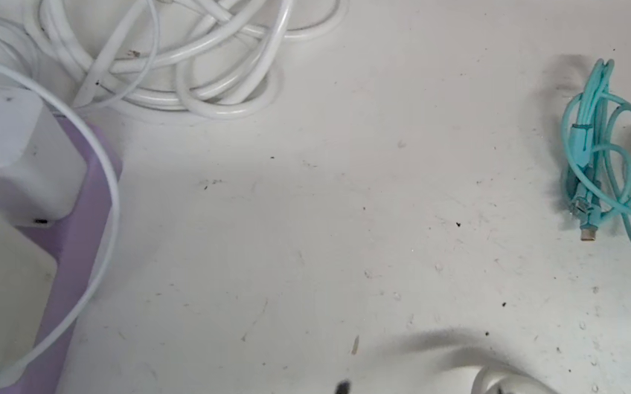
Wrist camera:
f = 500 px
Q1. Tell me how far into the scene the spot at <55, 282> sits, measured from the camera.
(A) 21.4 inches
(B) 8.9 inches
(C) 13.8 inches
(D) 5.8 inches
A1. (B) 8.9 inches

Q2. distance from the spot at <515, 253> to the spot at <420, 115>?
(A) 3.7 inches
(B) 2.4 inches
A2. (A) 3.7 inches

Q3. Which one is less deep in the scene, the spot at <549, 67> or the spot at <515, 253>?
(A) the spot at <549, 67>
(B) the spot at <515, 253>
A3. (B) the spot at <515, 253>

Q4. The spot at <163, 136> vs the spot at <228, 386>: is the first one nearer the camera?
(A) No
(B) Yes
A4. (A) No

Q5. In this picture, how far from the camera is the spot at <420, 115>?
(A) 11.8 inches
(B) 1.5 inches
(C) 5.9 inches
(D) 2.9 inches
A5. (A) 11.8 inches

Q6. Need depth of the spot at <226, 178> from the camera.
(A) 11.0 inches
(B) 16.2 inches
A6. (A) 11.0 inches

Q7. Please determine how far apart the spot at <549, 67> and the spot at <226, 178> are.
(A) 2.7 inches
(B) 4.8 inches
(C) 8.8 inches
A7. (C) 8.8 inches

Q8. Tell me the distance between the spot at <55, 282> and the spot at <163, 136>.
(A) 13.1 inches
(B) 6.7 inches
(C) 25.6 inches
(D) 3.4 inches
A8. (D) 3.4 inches

